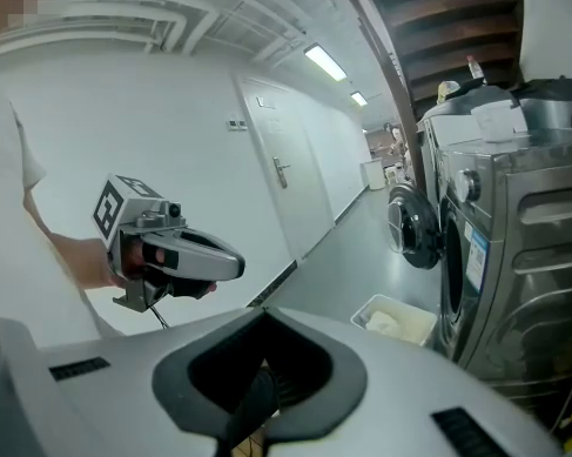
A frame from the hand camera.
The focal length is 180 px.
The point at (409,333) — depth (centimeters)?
76.8
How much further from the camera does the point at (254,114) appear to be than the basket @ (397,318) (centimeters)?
72.4
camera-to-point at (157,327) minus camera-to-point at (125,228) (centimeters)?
66.1
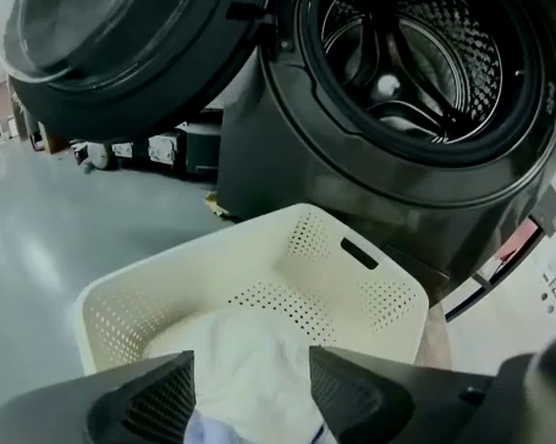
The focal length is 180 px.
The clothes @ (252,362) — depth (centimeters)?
21.8
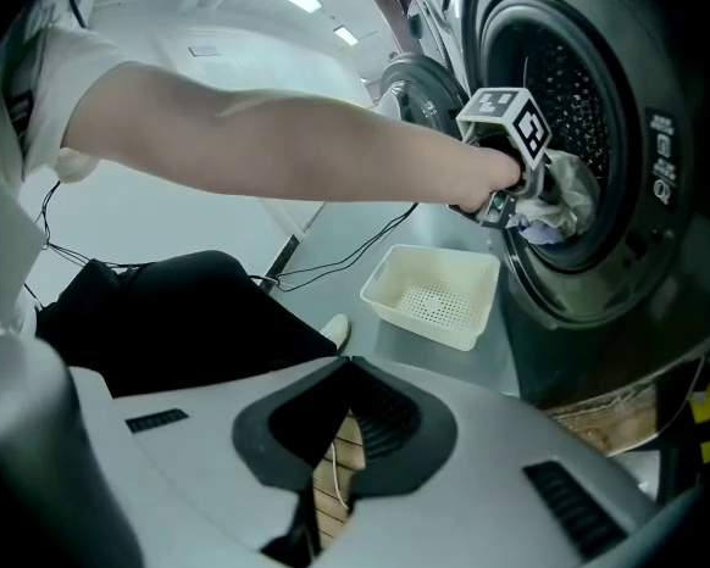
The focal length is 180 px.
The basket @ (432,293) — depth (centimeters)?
63.6
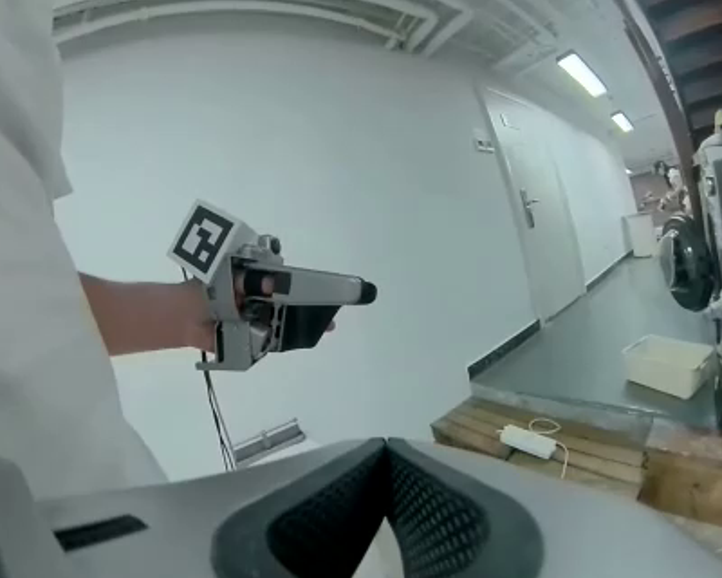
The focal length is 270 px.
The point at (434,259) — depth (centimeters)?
148.1
